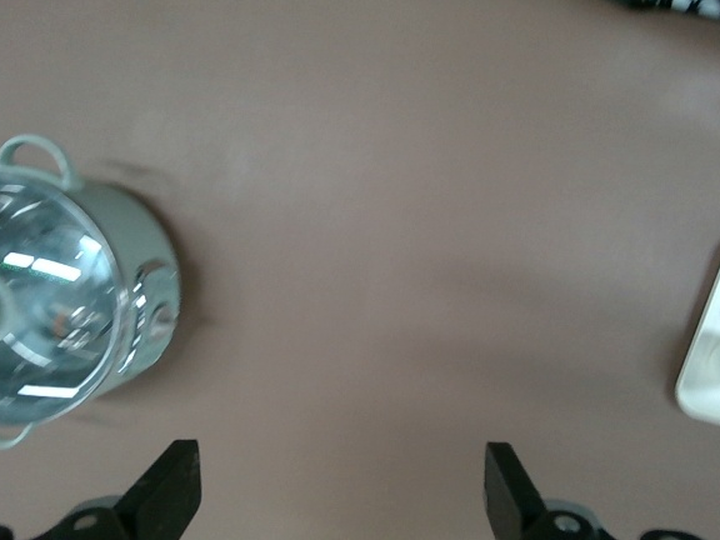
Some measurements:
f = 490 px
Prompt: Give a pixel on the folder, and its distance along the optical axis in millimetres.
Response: Not in view

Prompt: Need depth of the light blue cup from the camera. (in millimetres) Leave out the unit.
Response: Can't see any light blue cup

